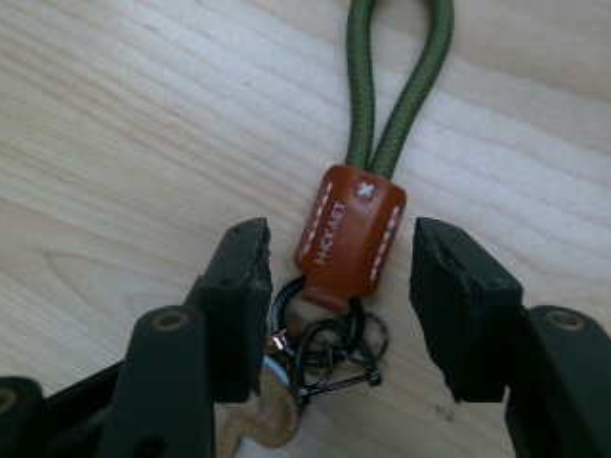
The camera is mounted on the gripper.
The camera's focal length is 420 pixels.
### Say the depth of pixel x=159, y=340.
Around 2.5 in.

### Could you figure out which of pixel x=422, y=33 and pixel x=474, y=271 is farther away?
Pixel x=422, y=33.

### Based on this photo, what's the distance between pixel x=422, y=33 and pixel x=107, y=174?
Around 4.2 in.

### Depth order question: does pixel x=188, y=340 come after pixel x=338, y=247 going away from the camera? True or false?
False.

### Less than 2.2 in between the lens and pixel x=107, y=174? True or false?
False.

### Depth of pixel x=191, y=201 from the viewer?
Around 5.1 in.

